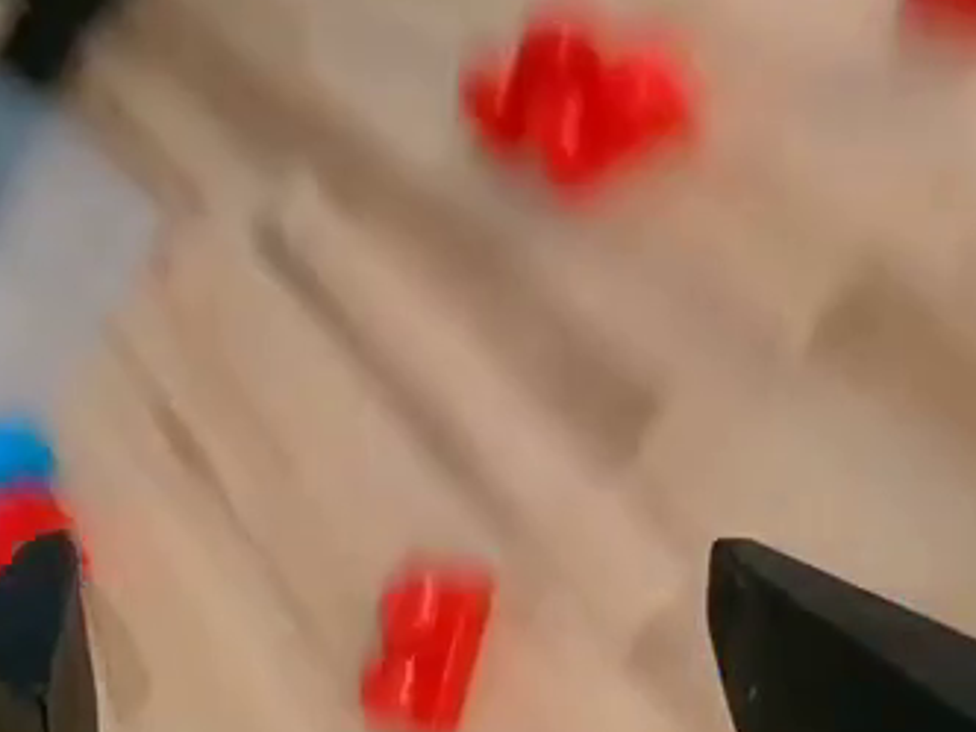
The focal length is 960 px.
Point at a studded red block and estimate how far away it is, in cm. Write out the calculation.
Pixel: (433, 607)
Opposite edges: (405, 730), (446, 565)
Size in pixels = sqrt((446 - 405)**2 + (730 - 565)**2) = 170 px
True size ~ 6.3 cm
Distance = focal length * true size / size in pixels = 960 * 6.3 / 170 = 35.6 cm
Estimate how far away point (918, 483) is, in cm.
30.3
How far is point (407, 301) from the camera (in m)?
0.426
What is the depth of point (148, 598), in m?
0.479
